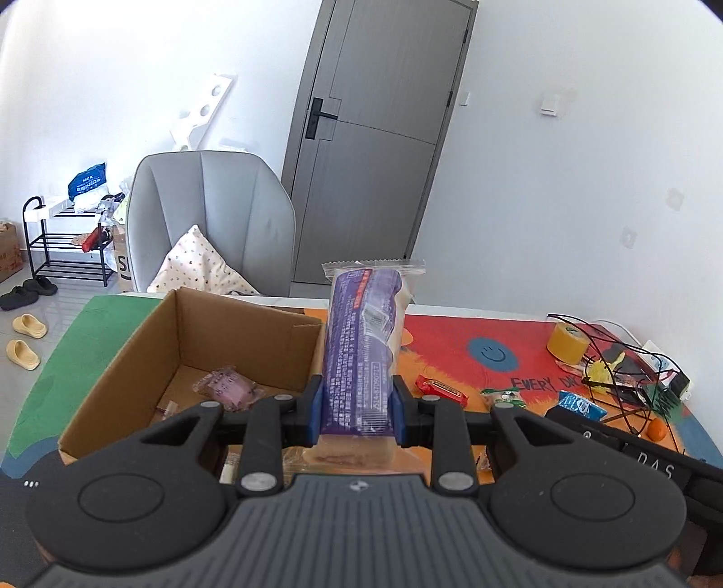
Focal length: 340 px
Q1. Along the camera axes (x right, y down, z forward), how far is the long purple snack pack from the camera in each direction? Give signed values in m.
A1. (0.002, 0.004, 0.155)

